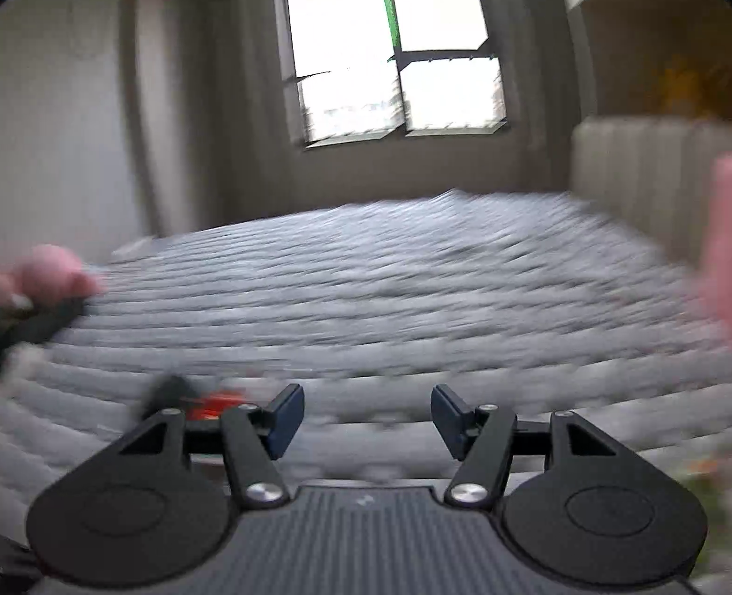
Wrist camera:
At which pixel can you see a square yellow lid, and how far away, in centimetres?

I don't see the square yellow lid anywhere in the frame.

Now determine: pixel x=415, y=172 or the pale headboard, which is farther from the camera? Tell me briefly.

Farther: pixel x=415, y=172

Point to the mattress, then give the depth in centimetres.

x=389, y=284, 62.0 cm

